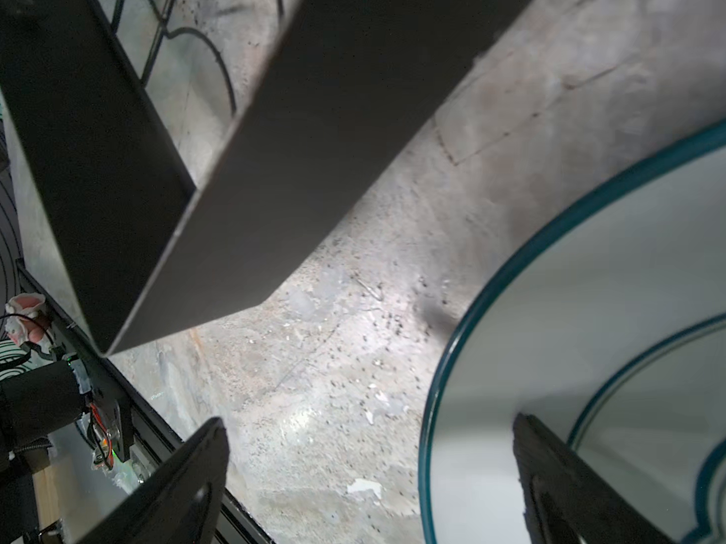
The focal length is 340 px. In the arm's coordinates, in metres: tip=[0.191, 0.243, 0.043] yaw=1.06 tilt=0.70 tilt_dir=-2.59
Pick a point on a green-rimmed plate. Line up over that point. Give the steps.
Green-rimmed plate: at (651, 270)
Going straight down, the gripper lands at: (424, 375)
Gap right in the image ≈ 0.060 m
Gap up in the image ≈ 0.046 m
Image right, in the arm's axes = (cos(yaw), sin(yaw)) = (cos(1.06), sin(1.06)) = (0.489, 0.872)
Image up, in the arm's axes = (-sin(yaw), cos(yaw)) = (-0.872, 0.489)
Move = gap right × image right + gap up × image up = 0.060 × (0.489, 0.872) + 0.046 × (-0.872, 0.489) = (-0.011, 0.075) m
New position = tip + move = (0.191, 0.243) + (-0.011, 0.075) = (0.180, 0.318) m
Length of the move = √((-0.011)² + 0.075²) = 0.076 m
Lined up to begin with (within 0.02 m)? 0.076 ≥ 0.02, so no
